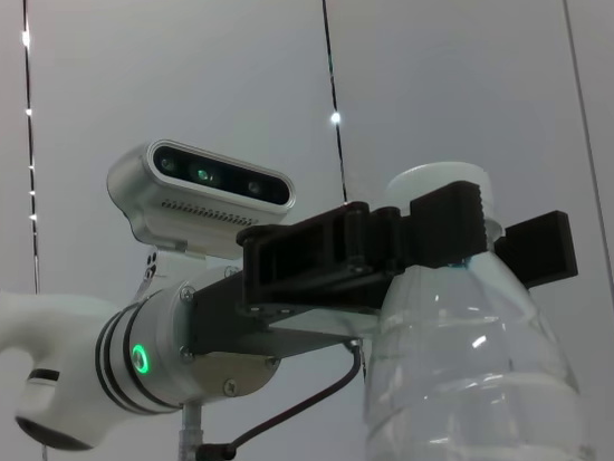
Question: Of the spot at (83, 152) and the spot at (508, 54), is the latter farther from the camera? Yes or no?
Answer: no

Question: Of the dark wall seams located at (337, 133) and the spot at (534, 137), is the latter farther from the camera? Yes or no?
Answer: no

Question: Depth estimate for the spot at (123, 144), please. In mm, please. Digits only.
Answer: 819

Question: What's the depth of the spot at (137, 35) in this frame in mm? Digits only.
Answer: 843

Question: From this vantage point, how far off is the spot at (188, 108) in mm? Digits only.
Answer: 854

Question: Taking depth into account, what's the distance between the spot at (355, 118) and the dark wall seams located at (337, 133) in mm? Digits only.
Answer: 57

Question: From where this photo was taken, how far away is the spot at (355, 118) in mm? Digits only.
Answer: 859

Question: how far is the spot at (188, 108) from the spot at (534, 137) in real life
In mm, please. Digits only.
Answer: 435

